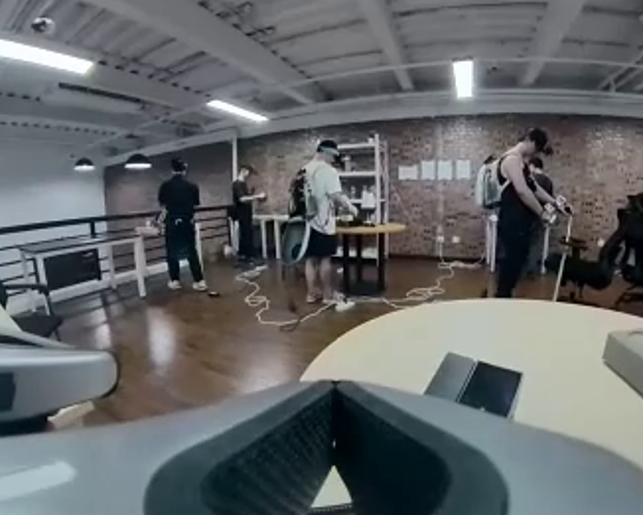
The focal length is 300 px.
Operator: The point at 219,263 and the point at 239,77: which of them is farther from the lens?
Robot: the point at 219,263
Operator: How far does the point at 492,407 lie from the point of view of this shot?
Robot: 33 cm
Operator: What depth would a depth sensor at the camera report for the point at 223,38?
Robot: 251 cm
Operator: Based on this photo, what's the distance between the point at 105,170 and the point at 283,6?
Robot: 502 cm
